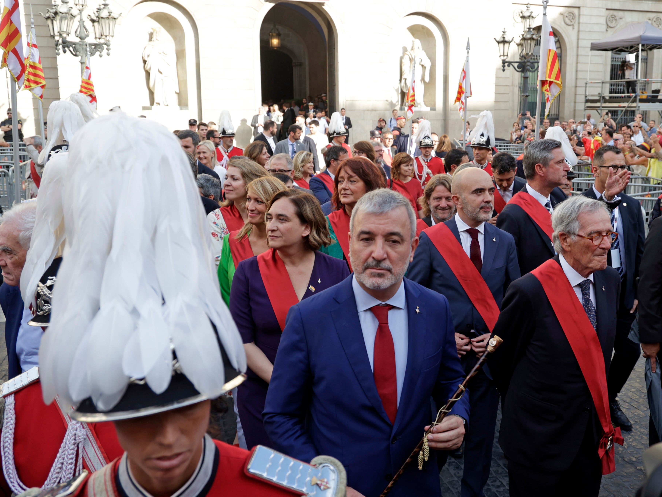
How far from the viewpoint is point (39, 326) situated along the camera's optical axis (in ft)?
6.63

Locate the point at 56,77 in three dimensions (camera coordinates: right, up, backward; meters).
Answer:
(-8.49, 5.29, -19.08)

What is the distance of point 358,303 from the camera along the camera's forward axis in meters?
2.37

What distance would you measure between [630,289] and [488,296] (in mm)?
1702

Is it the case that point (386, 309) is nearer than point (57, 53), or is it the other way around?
point (386, 309)

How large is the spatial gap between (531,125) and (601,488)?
16.8 metres

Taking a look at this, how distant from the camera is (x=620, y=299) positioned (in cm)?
484

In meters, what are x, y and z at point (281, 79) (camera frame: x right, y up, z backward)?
(-2.35, 7.95, -29.07)

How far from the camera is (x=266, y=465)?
1.47 meters

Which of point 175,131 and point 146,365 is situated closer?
point 146,365

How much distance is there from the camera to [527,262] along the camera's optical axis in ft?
14.8

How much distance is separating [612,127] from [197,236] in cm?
1900

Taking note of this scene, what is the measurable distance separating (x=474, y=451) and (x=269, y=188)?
2.10 meters

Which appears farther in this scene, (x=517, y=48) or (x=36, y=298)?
(x=517, y=48)

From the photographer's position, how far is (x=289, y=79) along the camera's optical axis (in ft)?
95.5

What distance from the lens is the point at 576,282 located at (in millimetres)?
3130

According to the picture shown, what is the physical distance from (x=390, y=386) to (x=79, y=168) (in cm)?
144

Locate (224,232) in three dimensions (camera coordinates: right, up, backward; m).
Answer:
(-0.84, 0.12, -4.89)

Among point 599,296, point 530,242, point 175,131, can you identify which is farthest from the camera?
point 175,131

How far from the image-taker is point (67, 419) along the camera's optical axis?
1.83 meters

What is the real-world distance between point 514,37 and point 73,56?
664 inches

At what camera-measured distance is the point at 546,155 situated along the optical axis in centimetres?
477

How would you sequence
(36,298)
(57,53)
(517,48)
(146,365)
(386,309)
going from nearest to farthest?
(146,365) < (36,298) < (386,309) < (57,53) < (517,48)
